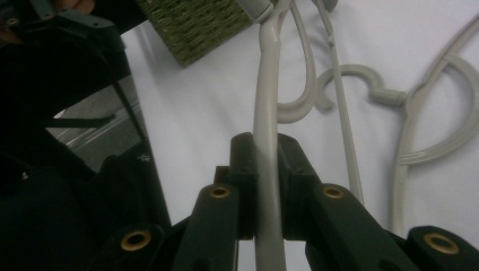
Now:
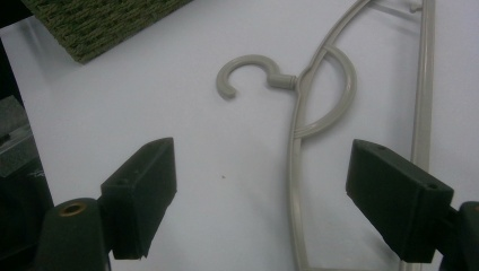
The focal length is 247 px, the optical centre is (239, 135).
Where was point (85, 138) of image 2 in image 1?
[187, 137]
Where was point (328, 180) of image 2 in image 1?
[439, 217]
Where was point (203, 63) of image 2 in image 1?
[298, 71]
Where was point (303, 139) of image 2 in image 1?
[410, 166]
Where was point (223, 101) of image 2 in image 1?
[318, 113]
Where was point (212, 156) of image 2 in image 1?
hidden
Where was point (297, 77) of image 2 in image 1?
[407, 93]
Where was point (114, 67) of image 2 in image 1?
[212, 71]
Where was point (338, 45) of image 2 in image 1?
[464, 56]
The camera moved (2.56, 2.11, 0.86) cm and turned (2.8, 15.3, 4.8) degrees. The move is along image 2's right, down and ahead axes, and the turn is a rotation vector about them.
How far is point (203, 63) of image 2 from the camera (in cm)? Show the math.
Match in image 1: (298, 71)
Lens distortion: small
With the camera's turn undone = (298, 71) rotated by (-2.8, -15.3, -4.8) degrees = (226, 83)
Disparity in x = 226 - 203 = 23 px
Pixels from centre = 226 - 239 = -13 px
Depth = (focal length * move right - pixels from centre * move ahead) / disparity = (247 * 2.56 - (-13) * 0.86) / 23 = (632.32 - (-11.18)) / 23 = 643.5 / 23 = 28.0 cm
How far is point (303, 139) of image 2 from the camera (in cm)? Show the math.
Match in image 1: (410, 166)
Lens distortion: small
With the camera's turn undone = (410, 166) rotated by (-2.8, -15.3, -4.8) degrees = (329, 163)
Disparity in x = 329 - 303 = 26 px
Pixels from centre = 329 - 239 = 90 px
Depth = (focal length * move right - pixels from centre * move ahead) / disparity = (247 * 2.56 - 90 * 0.86) / 26 = (632.32 - 77.4) / 26 = 554.92 / 26 = 21.3 cm
